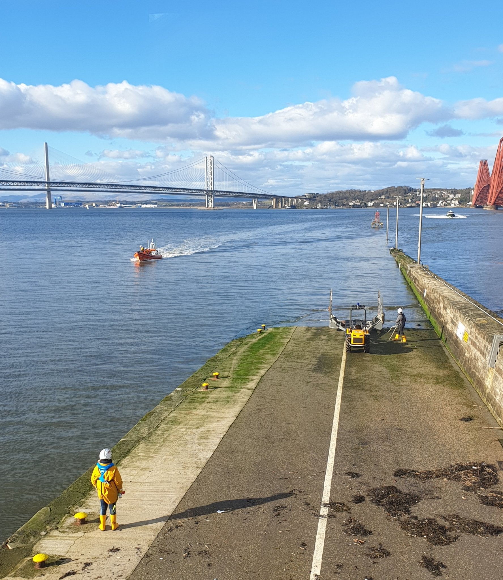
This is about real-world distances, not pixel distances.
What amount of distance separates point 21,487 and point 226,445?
478 centimetres

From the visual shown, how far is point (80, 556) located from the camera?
8383 mm

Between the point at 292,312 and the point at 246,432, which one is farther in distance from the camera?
the point at 292,312

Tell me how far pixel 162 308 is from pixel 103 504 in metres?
24.7

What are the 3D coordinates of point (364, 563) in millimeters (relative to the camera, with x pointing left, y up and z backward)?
(-1679, -4042, -8008)

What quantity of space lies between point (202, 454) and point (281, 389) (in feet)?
15.8

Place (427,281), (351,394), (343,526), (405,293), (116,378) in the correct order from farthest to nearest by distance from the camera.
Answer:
(405,293)
(427,281)
(116,378)
(351,394)
(343,526)

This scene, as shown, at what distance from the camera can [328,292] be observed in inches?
1506

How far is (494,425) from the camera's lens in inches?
527

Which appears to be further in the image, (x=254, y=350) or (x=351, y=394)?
(x=254, y=350)

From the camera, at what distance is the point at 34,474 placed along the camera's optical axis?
1297cm

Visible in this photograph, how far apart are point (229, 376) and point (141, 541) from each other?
9.42m

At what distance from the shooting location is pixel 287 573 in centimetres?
778

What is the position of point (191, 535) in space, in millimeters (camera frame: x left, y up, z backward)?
(979, -3971, -8766)

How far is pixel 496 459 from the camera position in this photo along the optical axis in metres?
11.4

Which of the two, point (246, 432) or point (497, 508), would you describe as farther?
point (246, 432)

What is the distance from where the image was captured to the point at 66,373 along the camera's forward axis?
20.4 meters

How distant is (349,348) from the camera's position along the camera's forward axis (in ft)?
66.1

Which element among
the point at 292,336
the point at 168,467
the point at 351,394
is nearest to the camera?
the point at 168,467

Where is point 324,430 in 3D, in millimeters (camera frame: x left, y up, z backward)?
(-1749, -3359, -12977)

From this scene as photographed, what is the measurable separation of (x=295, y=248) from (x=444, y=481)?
223ft

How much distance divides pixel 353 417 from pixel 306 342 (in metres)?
8.65

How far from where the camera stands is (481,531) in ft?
28.7
